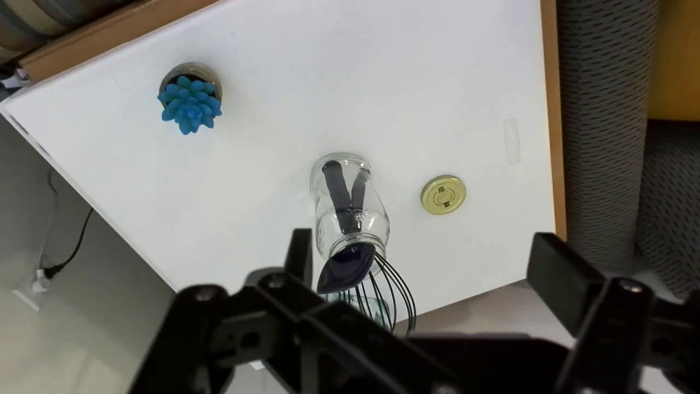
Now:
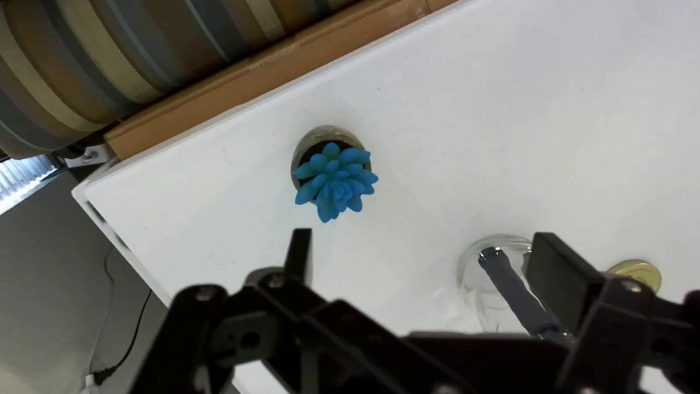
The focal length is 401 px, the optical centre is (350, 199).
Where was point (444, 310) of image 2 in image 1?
[306, 208]
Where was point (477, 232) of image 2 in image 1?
[323, 150]
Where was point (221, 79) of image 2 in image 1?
[112, 19]
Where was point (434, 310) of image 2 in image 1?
[298, 209]
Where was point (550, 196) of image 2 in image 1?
[376, 123]
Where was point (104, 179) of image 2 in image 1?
[22, 97]
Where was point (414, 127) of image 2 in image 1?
[263, 66]
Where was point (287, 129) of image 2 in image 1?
[164, 63]
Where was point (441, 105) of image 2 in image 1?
[283, 50]
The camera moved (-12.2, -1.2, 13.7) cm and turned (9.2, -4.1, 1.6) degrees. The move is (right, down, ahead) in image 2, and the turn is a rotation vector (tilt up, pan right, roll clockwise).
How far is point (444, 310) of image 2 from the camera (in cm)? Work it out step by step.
Match in image 1: (306, 208)
Lens distortion: small
Without the rotation = (306, 208) rotated by (-9.2, 4.1, -1.6) degrees = (336, 274)
Disparity in x = 336 - 444 = -108 px
Pixels from centre = 336 - 350 = -14 px
Depth = (focal length × move right - pixels from centre × move ahead) / disparity = (401 × (-12.2) - (-14) × 13.7) / (-108) = (-4892.2 - (-191.8)) / (-108) = -4700.4 / (-108) = 43.5 cm
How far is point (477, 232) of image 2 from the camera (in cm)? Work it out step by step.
Match in image 1: (323, 150)
Lens distortion: small
Without the rotation = (323, 150) rotated by (-9.2, 4.1, -1.6) degrees = (351, 215)
Disparity in x = 351 - 477 = -126 px
Pixels from centre = 351 - 350 = 1 px
Depth = (focal length × move right - pixels from centre × move ahead) / disparity = (401 × (-12.2) - 1 × 13.7) / (-126) = (-4892.2 - 13.7) / (-126) = -4905.9 / (-126) = 38.9 cm
